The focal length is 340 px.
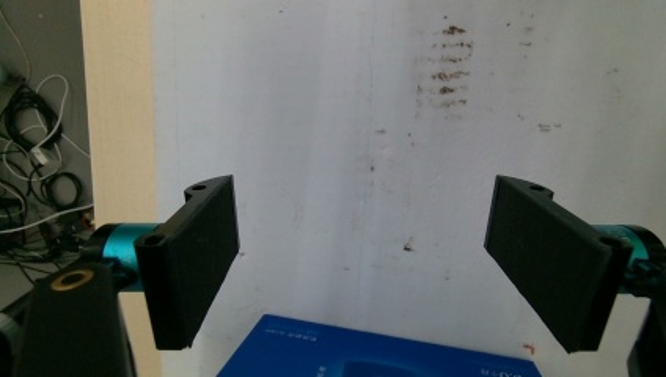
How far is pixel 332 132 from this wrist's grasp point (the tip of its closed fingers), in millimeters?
188

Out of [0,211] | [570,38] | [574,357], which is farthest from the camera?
[0,211]

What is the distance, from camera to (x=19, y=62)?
1147 mm

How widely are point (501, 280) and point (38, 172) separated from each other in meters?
1.491

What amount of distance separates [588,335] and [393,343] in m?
0.258

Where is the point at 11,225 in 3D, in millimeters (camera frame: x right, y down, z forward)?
(-1178, 135, 1241)

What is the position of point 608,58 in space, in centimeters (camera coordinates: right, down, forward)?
(20.3, -9.6, 24.9)

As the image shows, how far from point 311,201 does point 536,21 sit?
0.741 feet

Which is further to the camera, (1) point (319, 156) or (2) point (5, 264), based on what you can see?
(2) point (5, 264)

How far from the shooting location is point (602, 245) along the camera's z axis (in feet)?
0.212

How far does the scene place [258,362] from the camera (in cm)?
26.8

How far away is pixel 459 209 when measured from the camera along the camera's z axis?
285 millimetres

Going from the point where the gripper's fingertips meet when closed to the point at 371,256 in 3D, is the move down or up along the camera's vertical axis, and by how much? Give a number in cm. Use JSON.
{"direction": "down", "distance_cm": 5.3}

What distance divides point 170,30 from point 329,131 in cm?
17.1

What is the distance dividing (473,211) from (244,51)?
23.9 cm

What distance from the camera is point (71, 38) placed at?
3.622 ft

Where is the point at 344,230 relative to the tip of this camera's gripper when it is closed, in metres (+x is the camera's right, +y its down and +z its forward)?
(0.001, 0.030, 0.191)

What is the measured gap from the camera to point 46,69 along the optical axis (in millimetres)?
1135

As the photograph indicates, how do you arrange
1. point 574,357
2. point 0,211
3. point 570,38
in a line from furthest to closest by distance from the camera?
point 0,211 → point 574,357 → point 570,38

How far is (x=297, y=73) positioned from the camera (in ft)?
0.952

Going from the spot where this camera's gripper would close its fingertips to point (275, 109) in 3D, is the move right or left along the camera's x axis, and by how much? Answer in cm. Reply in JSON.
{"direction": "left", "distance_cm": 6.0}

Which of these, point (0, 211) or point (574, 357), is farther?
point (0, 211)

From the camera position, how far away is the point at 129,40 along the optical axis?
33.5cm

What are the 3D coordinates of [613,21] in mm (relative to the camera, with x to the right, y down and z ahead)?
(203, -121, 245)

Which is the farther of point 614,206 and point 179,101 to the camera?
point 179,101

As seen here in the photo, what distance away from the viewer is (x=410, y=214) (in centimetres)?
29.2

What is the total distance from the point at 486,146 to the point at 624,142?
0.099 metres
